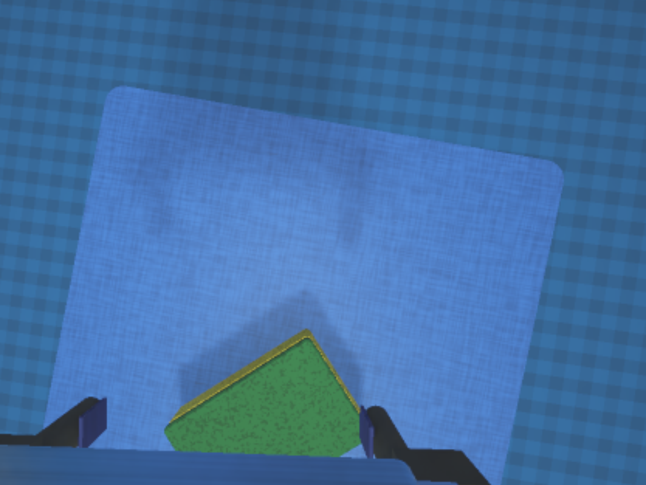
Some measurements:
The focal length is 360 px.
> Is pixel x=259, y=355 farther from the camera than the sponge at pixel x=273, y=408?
Yes.
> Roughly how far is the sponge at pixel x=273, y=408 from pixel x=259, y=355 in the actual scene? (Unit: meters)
That's roughly 0.036 m.
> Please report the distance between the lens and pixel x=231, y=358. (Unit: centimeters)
21.3 cm from the camera.
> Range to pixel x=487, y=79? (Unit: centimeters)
That's 23.0 cm.
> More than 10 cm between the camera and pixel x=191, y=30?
Yes.
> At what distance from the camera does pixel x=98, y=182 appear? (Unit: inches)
The camera is 8.2 in from pixel x=98, y=182.
